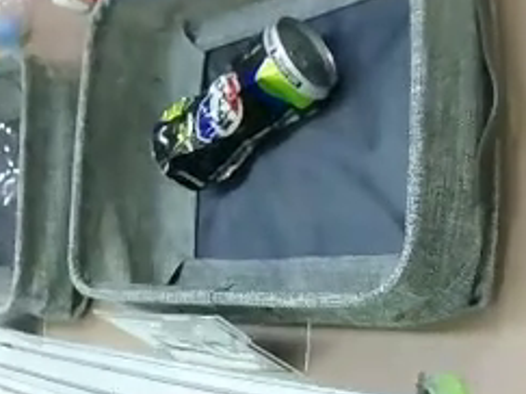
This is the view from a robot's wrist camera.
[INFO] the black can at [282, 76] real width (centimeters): 5
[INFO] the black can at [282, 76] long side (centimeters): 14
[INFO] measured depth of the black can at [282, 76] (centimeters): 46
